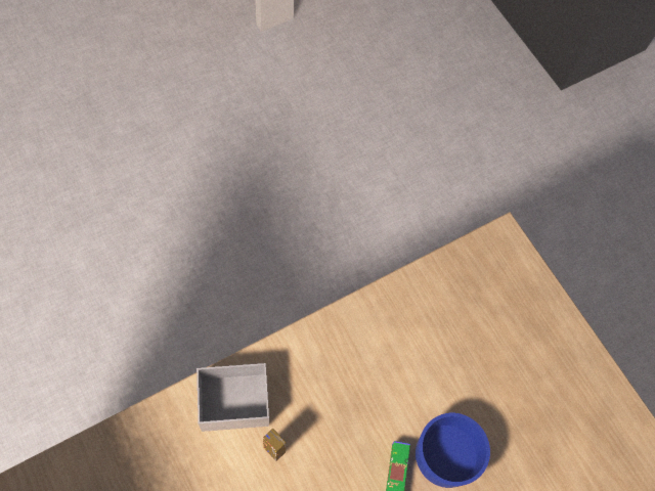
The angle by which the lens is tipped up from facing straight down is 24°.
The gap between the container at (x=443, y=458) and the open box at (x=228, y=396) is 7.5 inches.
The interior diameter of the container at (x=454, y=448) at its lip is 3.2 inches.
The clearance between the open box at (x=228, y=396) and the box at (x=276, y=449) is 0.7 inches.
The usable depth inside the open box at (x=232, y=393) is 2.0 inches.
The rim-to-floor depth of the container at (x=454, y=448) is 1.6 inches.
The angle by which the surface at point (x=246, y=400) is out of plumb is 90°.
